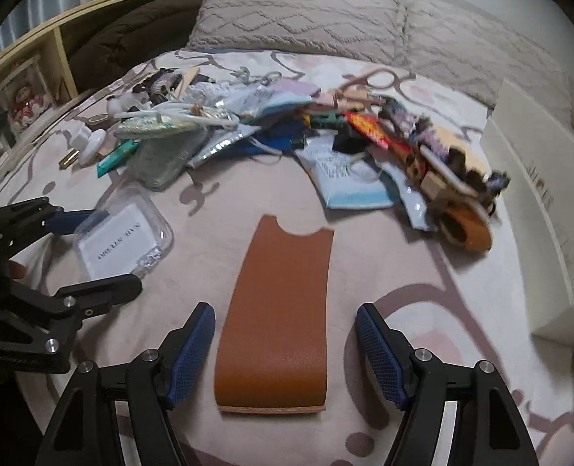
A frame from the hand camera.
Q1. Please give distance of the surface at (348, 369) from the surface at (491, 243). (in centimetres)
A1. 14

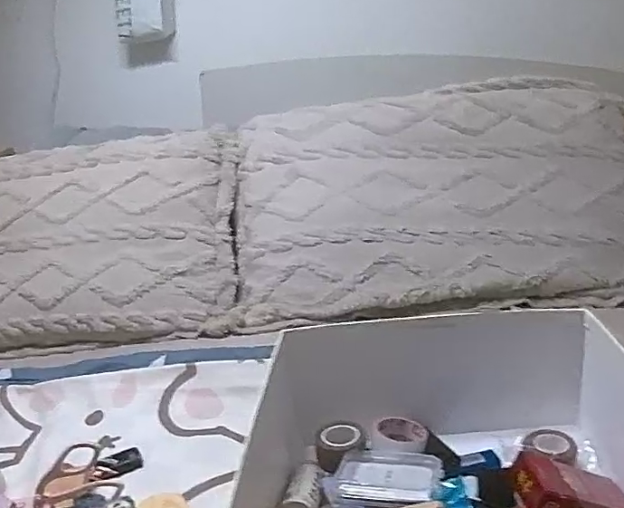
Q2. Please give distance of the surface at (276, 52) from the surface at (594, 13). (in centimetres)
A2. 76

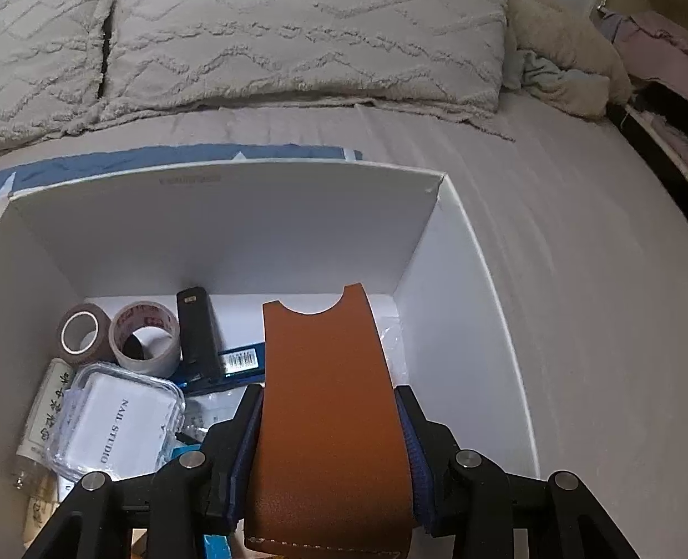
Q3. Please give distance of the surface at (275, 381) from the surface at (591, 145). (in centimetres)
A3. 79

